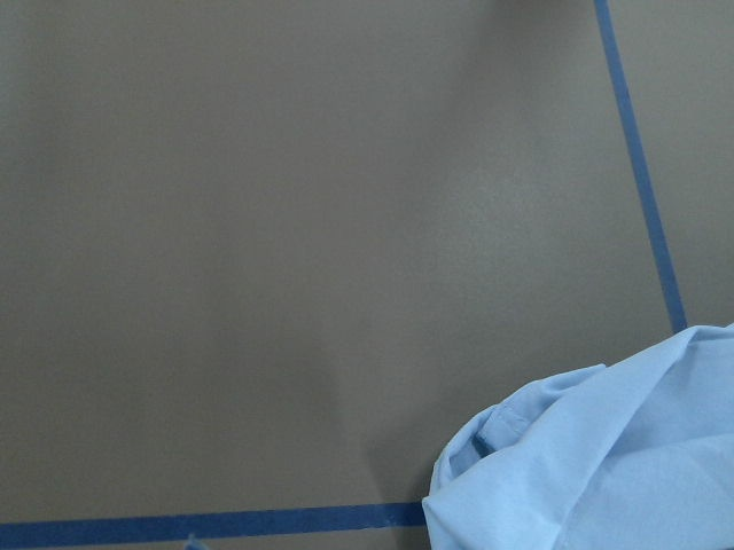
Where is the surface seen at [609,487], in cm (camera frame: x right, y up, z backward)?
(10.9, -9.4, -24.0)

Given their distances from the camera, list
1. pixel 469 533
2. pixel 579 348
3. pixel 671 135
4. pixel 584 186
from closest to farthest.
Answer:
pixel 469 533 → pixel 579 348 → pixel 584 186 → pixel 671 135

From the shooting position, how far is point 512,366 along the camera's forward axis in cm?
27.1

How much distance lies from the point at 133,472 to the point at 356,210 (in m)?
0.16

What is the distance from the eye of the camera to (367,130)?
30.6 cm

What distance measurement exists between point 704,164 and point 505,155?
132 mm

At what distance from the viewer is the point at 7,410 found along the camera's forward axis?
0.23 m

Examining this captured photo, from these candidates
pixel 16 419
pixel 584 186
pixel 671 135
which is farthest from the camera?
pixel 671 135

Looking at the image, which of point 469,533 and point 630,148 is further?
point 630,148

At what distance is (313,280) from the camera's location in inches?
10.68

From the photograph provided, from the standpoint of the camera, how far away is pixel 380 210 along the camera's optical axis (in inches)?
11.42

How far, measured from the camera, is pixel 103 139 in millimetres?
280

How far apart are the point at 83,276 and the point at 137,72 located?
0.12m

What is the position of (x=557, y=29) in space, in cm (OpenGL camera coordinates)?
(12.6, 16.5, -35.2)

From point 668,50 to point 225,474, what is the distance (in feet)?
1.25

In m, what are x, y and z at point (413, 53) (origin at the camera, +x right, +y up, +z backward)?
(0.028, 0.139, -0.329)

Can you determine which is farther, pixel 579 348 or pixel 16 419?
pixel 579 348

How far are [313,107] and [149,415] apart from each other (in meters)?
0.19

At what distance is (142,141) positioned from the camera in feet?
0.93

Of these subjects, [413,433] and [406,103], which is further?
[406,103]

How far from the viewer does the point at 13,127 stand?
0.904 ft

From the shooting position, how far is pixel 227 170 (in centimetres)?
28.5

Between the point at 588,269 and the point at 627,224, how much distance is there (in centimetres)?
4.1
